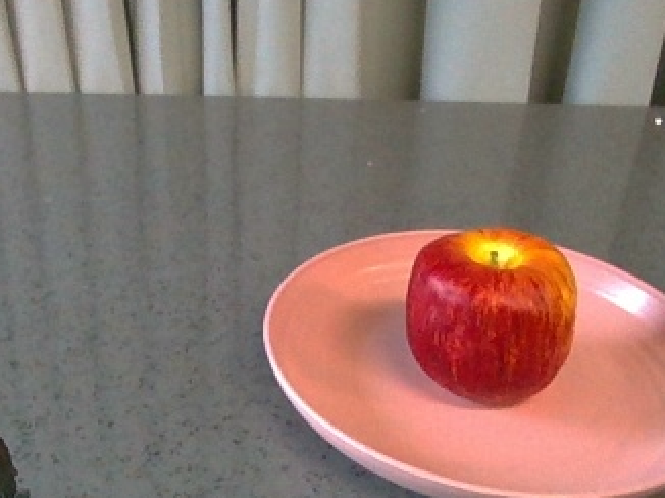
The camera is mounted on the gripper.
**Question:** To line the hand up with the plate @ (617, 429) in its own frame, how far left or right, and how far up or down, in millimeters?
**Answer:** right 134mm, then down 151mm

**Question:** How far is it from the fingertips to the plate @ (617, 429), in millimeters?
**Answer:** 270mm

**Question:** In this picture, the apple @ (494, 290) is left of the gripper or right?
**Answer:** right

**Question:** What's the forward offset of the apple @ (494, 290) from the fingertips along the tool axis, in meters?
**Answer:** 0.19m

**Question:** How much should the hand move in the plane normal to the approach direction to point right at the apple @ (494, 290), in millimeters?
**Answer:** right 78mm, then down 91mm

